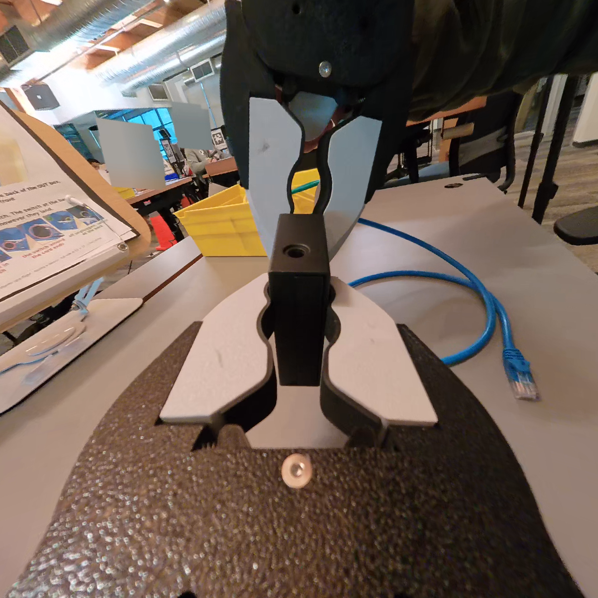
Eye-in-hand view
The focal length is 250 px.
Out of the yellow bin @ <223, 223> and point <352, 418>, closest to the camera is point <352, 418>.
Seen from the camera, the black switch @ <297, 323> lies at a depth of 11.0 cm.
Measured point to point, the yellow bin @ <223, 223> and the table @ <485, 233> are 41.4 cm apart.
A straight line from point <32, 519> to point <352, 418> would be 25.9 cm long.
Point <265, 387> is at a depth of 7.0 cm.
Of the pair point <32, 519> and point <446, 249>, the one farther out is point <446, 249>.
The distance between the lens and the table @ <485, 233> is 34.9 cm.
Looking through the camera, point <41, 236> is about 30.0 cm away.
